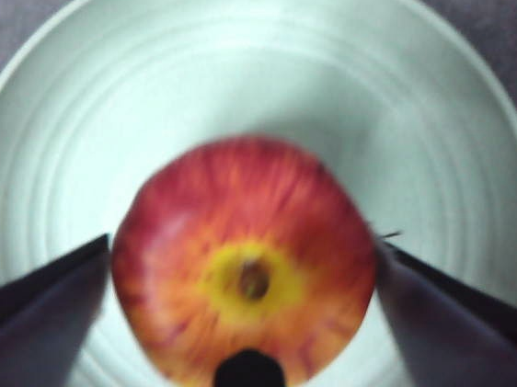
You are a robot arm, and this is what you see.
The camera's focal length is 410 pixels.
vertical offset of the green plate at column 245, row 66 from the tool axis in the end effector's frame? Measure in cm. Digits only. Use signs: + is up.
5.0
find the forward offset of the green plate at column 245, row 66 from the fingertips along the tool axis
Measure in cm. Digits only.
5.1
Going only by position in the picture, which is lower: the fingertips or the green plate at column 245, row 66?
the fingertips
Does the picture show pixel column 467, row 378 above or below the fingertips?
below
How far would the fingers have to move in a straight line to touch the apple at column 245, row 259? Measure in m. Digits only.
0.041
